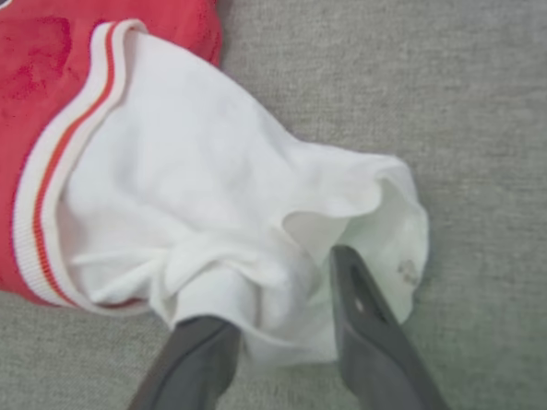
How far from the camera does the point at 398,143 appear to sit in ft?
0.408

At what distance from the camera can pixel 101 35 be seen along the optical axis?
0.143 metres

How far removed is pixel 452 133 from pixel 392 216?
3.1 centimetres

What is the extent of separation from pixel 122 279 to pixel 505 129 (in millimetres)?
108

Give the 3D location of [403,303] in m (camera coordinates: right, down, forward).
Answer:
(0.032, 0.024, 0.108)

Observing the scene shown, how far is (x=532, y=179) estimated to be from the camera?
0.367 feet

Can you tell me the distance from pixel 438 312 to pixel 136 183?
87 millimetres

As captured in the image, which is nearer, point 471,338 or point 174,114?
point 471,338

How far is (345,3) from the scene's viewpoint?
0.471ft

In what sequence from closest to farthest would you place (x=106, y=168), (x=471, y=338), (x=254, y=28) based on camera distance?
(x=471, y=338) < (x=106, y=168) < (x=254, y=28)

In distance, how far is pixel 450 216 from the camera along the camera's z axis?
0.115m

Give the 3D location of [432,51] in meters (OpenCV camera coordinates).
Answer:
(0.045, -0.044, 0.130)

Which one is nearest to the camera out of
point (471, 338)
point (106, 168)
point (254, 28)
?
point (471, 338)

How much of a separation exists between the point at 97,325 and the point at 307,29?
113 millimetres

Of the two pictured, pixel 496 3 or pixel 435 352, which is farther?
pixel 496 3

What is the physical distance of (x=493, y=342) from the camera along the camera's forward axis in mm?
103

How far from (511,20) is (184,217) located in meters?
0.105

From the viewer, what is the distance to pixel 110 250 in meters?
0.123

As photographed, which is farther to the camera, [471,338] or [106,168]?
[106,168]

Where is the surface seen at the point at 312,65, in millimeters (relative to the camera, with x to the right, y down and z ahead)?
(12, -42, 140)

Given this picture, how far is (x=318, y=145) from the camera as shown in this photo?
0.122 meters

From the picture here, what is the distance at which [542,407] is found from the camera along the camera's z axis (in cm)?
9.6

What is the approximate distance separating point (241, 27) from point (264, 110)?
0.132 ft
